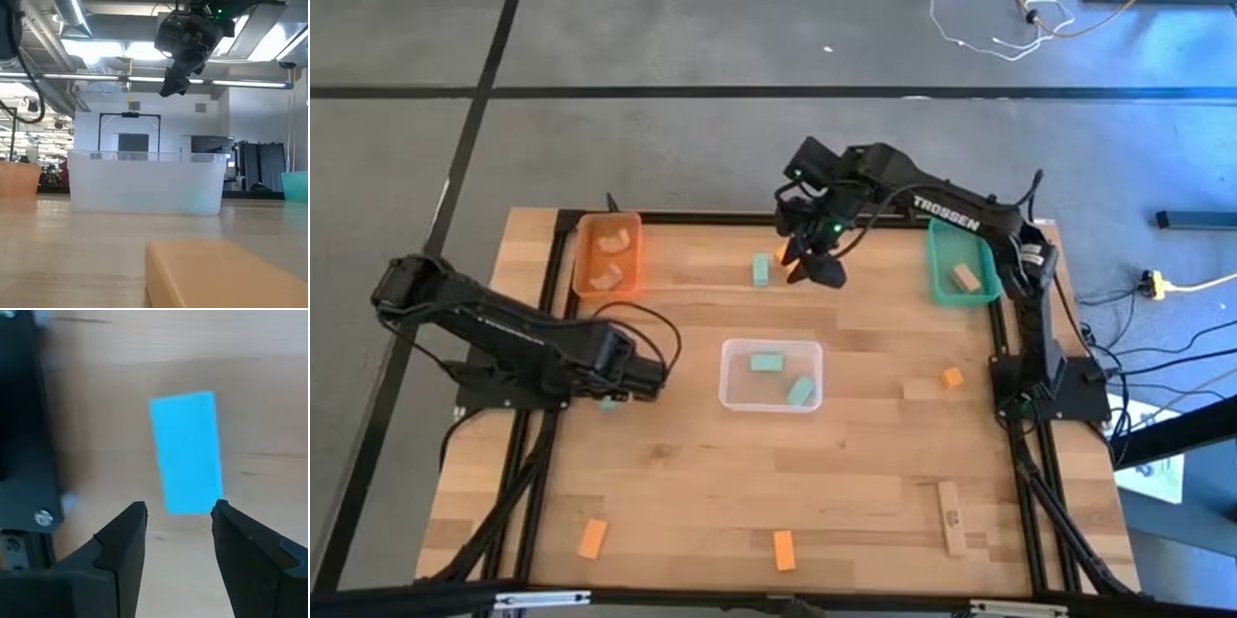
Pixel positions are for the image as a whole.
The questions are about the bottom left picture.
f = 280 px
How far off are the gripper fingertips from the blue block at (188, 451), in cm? 3.8
